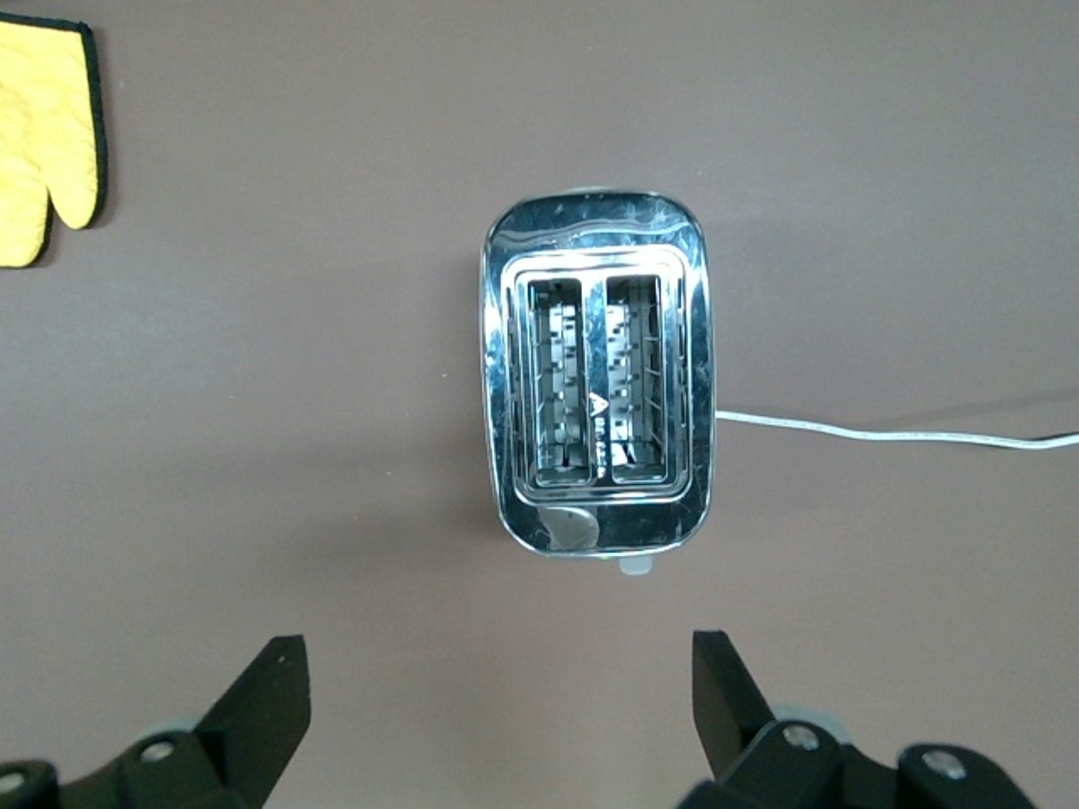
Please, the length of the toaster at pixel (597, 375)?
~24.7 cm.
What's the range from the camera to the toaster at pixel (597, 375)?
~43.6 cm.
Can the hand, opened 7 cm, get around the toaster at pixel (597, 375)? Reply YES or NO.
NO.
